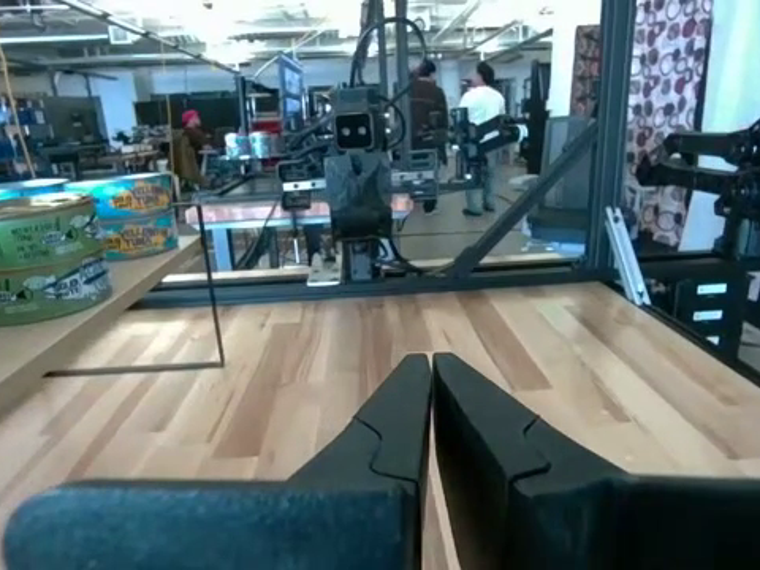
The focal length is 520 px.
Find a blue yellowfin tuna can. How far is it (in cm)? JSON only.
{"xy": [136, 195], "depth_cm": 42.4}
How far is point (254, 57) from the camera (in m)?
4.057
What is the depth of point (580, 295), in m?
0.732
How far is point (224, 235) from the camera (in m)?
1.813
